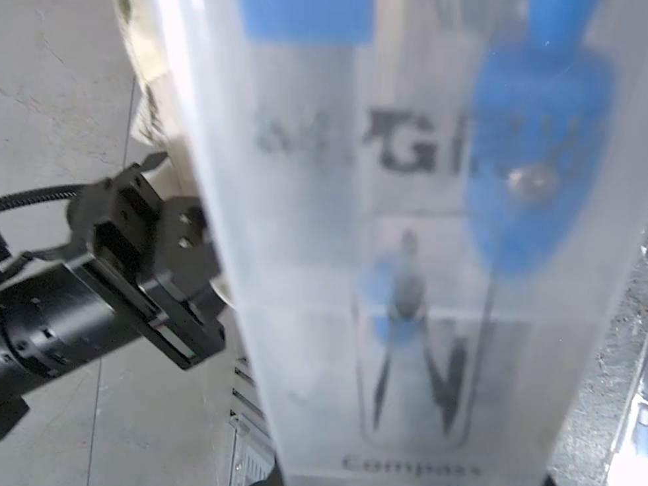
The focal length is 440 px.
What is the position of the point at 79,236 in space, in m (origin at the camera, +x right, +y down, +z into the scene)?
(-0.112, -0.004, 0.242)

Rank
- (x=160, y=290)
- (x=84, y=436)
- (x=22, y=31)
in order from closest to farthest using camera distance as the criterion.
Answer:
1. (x=160, y=290)
2. (x=22, y=31)
3. (x=84, y=436)

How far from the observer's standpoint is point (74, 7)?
1.828 ft

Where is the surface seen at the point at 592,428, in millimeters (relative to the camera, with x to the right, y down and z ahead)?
(186, 122, 284)

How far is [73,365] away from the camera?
283 mm

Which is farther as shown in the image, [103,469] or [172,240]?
[103,469]

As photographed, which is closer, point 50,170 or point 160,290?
point 160,290

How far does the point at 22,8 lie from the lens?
0.538m

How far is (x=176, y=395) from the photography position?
2.211 feet

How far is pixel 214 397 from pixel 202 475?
0.107 m

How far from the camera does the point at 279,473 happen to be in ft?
0.291

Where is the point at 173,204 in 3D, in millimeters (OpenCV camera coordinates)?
(-84, -22, 285)

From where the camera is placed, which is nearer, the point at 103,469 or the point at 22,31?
the point at 22,31

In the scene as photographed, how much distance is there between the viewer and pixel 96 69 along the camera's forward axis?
1.878ft

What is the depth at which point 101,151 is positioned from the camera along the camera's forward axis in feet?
1.916

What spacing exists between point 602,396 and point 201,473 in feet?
1.951

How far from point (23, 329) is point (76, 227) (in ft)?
0.200

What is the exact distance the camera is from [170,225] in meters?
0.274

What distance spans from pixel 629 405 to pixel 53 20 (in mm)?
657

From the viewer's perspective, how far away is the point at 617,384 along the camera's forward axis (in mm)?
271

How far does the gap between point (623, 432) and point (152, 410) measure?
1.900 ft

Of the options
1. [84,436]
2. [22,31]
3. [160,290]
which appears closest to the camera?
[160,290]

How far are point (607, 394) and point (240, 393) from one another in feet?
1.748
